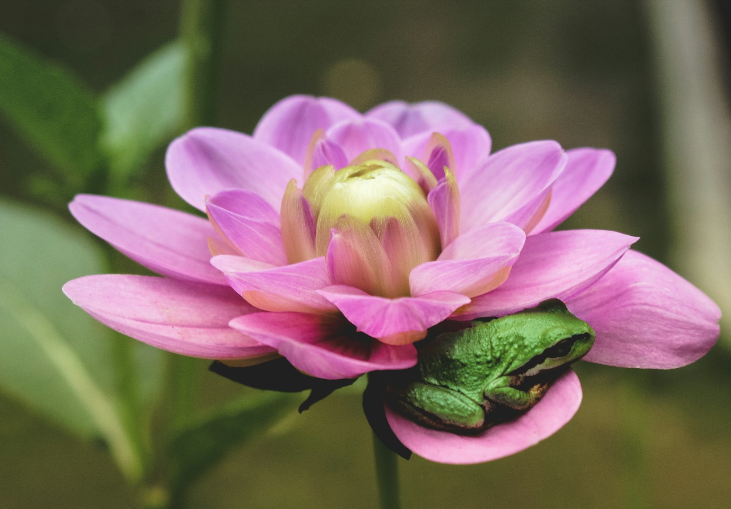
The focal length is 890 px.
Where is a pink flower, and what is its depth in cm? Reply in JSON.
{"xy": [384, 254], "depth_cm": 11.8}
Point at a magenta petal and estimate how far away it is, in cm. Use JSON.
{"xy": [167, 314], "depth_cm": 11.8}
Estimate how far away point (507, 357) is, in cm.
12.1
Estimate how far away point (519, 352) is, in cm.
12.2
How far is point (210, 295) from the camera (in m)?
0.126
